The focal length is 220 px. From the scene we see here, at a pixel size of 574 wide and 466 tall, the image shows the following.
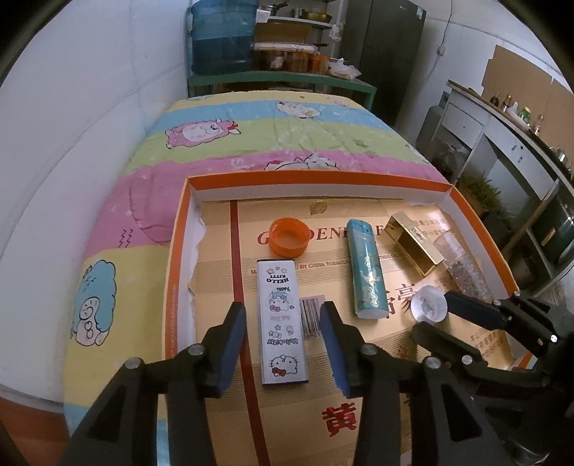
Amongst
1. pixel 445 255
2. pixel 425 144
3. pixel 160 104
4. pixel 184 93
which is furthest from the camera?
pixel 425 144

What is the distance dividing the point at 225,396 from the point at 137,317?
0.079 m

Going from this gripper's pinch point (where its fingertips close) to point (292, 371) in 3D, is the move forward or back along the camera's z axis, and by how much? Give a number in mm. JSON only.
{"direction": "back", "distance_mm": 28}

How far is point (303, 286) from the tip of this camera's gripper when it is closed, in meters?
0.023

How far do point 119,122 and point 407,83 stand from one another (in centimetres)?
230.3

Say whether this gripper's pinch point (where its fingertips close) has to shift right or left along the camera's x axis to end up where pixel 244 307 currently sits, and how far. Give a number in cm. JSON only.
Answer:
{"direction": "left", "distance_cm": 2.2}

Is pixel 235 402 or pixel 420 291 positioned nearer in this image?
pixel 235 402

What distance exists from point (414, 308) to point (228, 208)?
16.7 cm

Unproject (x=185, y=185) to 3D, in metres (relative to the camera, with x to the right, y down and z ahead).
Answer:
(-0.076, -0.049, 0.152)

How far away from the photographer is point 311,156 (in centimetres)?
25.2

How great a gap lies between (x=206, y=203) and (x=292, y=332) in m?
0.128

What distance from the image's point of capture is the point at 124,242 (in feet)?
0.509

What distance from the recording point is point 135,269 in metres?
0.141

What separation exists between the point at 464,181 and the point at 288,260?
4.390 feet

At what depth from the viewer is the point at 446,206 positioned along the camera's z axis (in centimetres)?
22.2

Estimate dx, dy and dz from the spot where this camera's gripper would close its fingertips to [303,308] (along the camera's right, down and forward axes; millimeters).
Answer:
(12, 2, 6)

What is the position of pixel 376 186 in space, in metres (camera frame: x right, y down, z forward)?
(0.091, -0.063, 0.198)

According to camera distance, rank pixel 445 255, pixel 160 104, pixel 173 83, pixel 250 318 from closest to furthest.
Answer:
pixel 250 318
pixel 445 255
pixel 160 104
pixel 173 83

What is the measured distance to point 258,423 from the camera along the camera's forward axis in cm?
9.2

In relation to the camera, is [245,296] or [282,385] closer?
[282,385]

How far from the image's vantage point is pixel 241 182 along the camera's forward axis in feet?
0.570

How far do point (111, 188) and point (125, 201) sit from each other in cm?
5.9

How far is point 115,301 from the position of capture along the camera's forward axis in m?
0.124

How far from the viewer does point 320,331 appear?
0.129 metres

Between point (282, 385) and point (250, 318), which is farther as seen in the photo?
point (250, 318)

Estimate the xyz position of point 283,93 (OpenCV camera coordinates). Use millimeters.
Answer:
(-1, -402, 463)

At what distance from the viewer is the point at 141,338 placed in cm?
11.3
